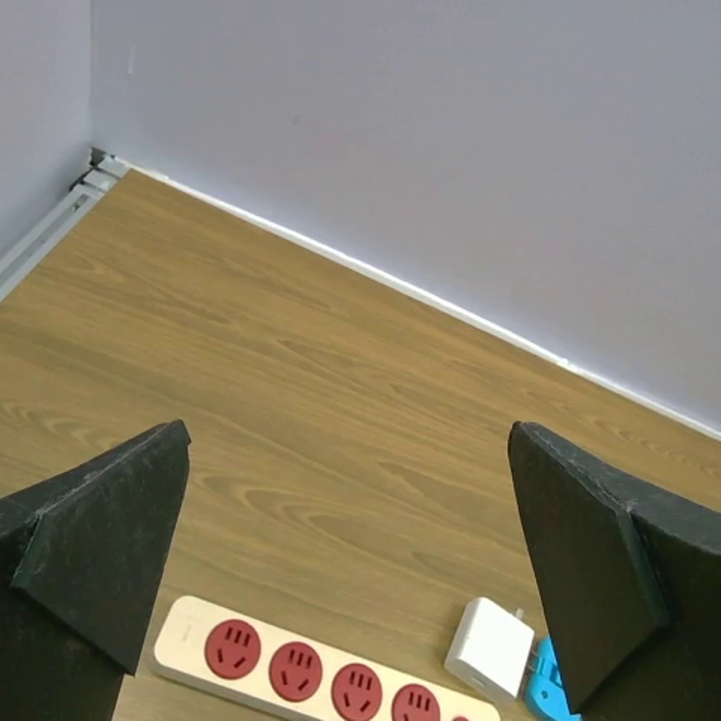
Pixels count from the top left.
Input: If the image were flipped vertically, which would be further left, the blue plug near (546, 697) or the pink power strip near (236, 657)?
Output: the pink power strip
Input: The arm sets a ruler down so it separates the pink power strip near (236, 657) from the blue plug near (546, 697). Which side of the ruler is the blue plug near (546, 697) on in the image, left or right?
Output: right
